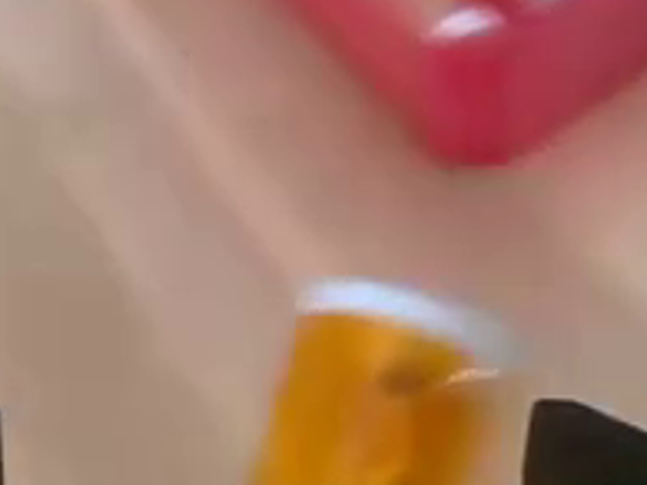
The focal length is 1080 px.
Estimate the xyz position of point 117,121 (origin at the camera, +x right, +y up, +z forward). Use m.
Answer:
(-0.055, 0.032, 0.283)

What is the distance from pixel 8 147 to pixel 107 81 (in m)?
0.032

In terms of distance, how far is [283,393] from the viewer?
227 millimetres

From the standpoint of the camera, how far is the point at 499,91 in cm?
23.2

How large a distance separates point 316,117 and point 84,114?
0.206 feet

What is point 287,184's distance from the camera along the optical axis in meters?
0.269

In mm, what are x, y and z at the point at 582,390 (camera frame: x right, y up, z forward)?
(55, -32, 239)

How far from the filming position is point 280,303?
0.256 m

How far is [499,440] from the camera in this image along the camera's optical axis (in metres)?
0.237

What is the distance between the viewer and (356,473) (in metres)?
0.219

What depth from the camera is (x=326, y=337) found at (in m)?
0.225

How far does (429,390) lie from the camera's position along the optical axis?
219mm

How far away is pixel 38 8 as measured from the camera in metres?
0.303

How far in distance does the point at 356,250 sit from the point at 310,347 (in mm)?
40

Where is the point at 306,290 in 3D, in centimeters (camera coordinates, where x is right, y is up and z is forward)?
(-0.5, -1.1, 25.6)

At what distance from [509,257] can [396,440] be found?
5.8 centimetres
